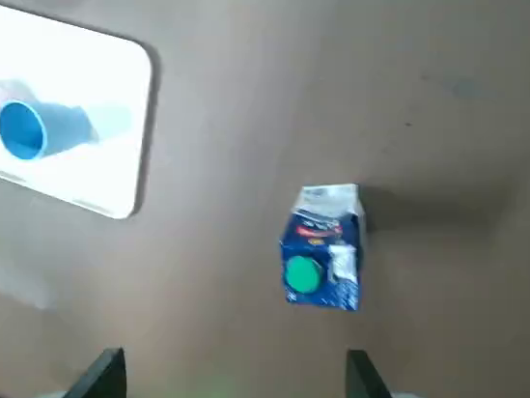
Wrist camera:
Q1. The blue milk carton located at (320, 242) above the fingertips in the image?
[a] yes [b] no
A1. [a] yes

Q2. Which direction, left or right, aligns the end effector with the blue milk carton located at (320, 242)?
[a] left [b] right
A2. [b] right

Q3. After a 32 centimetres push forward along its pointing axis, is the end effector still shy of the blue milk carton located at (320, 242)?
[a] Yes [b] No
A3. [b] No

